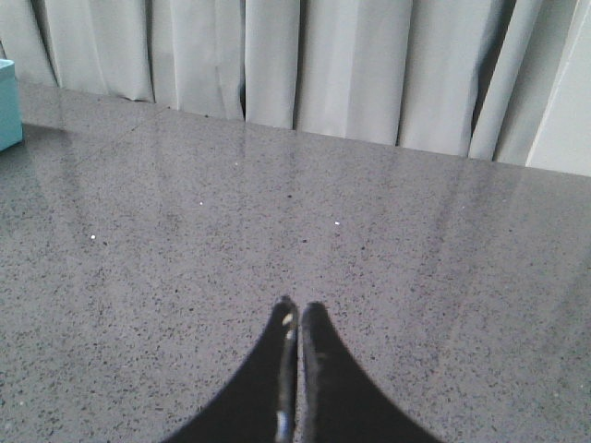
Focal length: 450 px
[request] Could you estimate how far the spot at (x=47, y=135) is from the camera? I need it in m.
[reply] About 0.634 metres
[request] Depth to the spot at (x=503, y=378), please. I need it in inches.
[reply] About 13.3 inches
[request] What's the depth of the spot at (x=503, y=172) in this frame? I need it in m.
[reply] About 0.651 metres
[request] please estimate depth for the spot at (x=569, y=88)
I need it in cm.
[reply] About 61.4 centimetres
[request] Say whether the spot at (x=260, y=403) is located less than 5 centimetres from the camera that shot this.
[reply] No
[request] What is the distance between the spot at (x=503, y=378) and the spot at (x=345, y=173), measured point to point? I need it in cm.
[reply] About 33.6 centimetres
